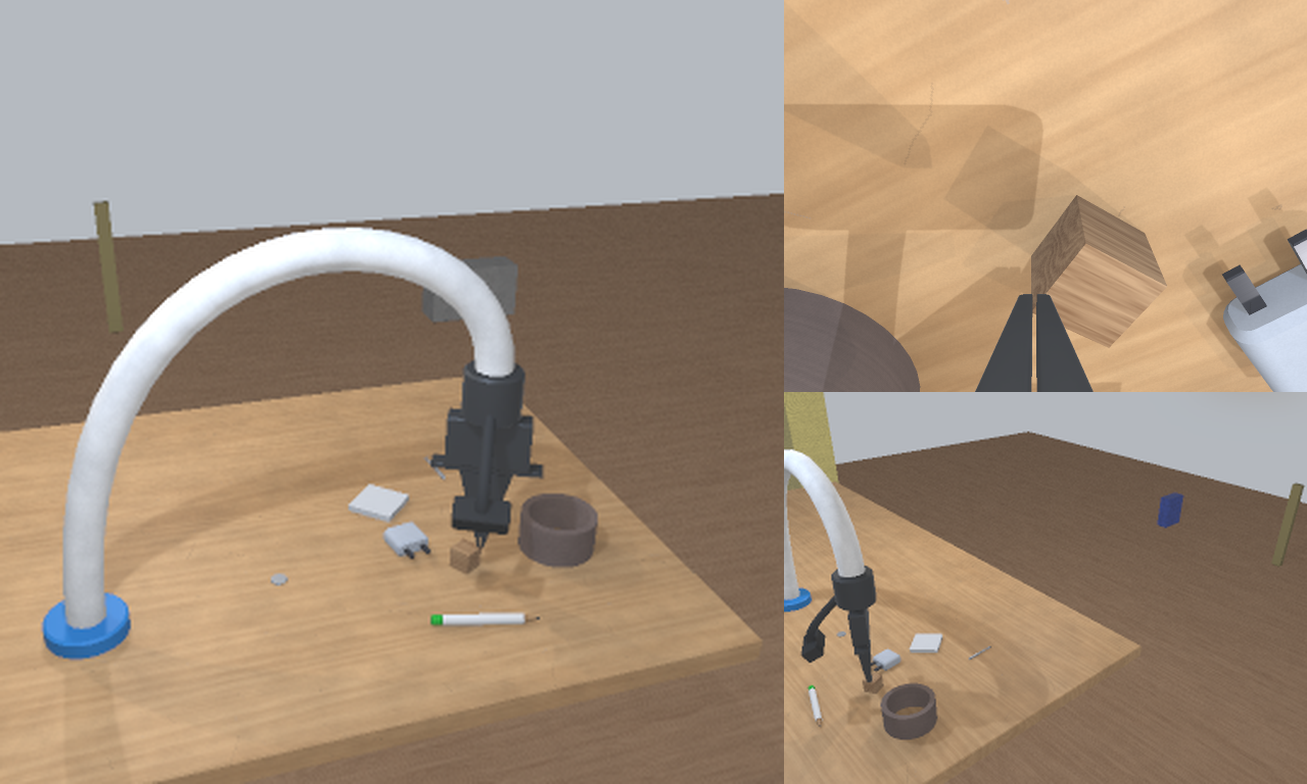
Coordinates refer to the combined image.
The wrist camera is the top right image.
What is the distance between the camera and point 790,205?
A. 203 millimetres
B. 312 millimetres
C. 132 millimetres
C
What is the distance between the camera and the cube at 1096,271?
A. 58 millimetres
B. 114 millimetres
B
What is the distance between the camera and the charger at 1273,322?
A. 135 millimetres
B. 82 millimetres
A
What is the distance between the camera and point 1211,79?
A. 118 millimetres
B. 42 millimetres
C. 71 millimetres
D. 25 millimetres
A
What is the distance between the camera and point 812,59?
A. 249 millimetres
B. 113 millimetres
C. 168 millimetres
B
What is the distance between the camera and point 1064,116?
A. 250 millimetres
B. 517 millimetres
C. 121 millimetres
C
